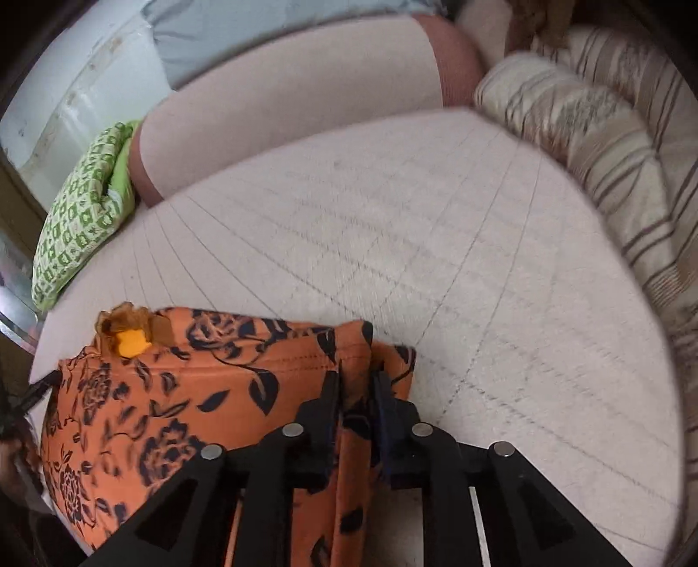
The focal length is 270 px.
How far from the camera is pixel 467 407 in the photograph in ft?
0.488

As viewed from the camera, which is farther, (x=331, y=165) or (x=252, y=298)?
(x=331, y=165)

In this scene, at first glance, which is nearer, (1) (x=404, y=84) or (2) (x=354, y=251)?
(2) (x=354, y=251)

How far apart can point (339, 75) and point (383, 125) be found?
11.8cm

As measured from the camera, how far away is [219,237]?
325mm

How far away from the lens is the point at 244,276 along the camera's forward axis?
0.881 ft

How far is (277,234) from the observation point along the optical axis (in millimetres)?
295

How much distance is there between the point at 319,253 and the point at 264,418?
16.1 cm

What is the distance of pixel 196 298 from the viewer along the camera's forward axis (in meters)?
0.270

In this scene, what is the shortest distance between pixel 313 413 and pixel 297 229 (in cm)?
23.8

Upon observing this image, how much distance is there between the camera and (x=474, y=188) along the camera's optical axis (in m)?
0.261

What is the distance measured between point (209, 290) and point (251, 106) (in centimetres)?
34.1

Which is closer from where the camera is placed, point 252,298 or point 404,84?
point 252,298

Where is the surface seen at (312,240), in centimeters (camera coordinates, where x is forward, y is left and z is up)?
(27.2, 3.9, 6.5)

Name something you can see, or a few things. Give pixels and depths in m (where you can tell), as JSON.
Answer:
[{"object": "striped beige cushion", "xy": [611, 144]}, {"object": "pale pink quilted bed", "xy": [393, 244], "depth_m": 0.244}]

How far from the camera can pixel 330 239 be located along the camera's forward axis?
0.873 ft

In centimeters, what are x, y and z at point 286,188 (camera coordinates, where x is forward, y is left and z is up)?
(35.2, 9.1, 16.5)

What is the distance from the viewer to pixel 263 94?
34.0 centimetres
